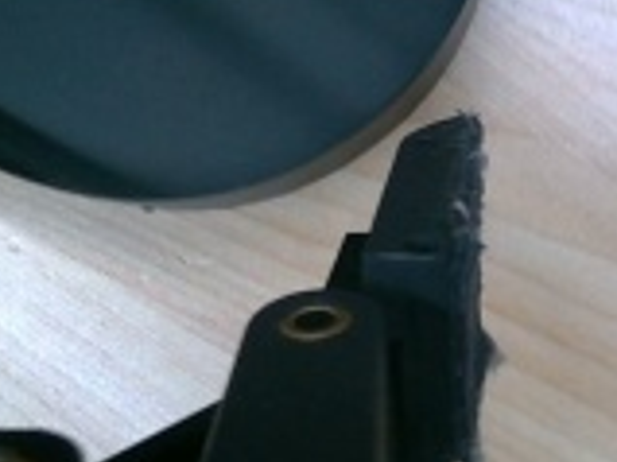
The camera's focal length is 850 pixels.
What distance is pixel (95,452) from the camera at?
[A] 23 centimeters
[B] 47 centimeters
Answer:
[A]
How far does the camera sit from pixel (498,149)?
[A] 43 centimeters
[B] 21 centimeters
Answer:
[B]
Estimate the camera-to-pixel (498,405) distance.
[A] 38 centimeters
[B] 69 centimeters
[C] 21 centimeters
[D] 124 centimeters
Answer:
[C]
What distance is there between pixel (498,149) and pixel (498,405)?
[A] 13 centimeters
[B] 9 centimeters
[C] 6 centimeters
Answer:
[C]
